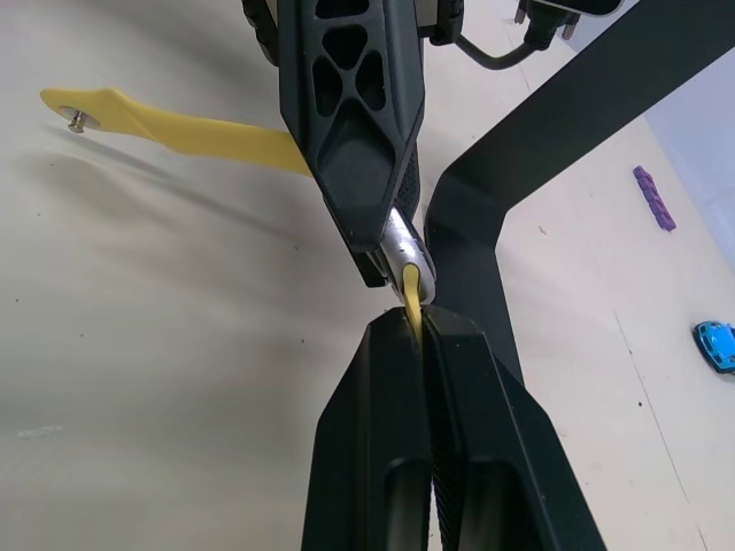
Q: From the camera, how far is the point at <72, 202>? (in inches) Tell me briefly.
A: I'd estimate 5.4 in.
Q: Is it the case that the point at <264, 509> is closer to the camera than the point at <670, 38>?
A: yes
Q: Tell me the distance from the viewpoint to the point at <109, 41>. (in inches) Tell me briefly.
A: Approximately 6.9 in.
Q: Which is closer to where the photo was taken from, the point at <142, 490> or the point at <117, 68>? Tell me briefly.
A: the point at <142, 490>
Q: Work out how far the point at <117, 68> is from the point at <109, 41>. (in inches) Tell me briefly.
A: Close to 0.6 in.
